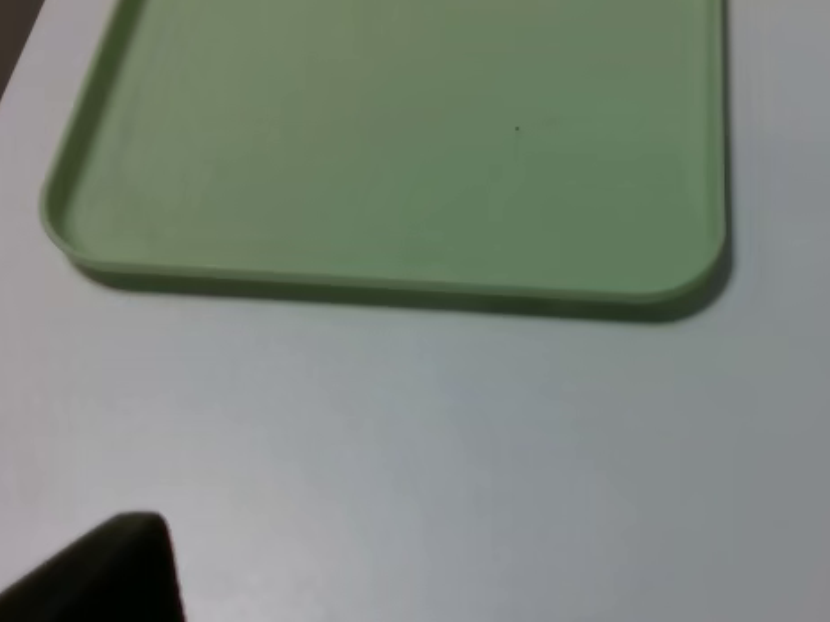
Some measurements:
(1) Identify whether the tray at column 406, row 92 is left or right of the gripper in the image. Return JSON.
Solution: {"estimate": "left"}
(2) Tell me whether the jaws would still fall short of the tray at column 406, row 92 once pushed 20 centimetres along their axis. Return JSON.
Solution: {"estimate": true}
